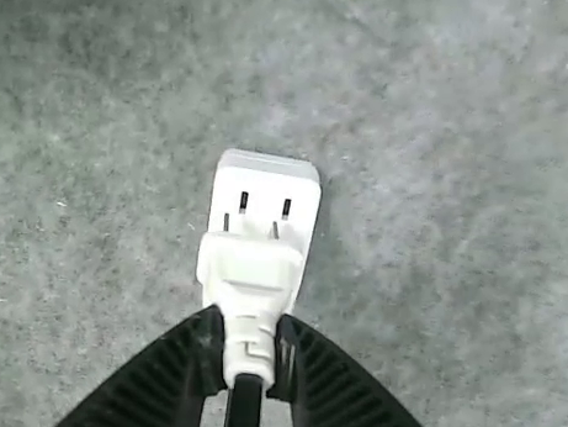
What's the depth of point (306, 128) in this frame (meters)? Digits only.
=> 0.178
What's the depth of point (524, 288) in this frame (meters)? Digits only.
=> 0.207
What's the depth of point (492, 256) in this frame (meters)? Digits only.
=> 0.201
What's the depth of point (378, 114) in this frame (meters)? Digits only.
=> 0.178
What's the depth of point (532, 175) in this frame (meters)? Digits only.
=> 0.190
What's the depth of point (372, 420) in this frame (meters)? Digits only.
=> 0.095
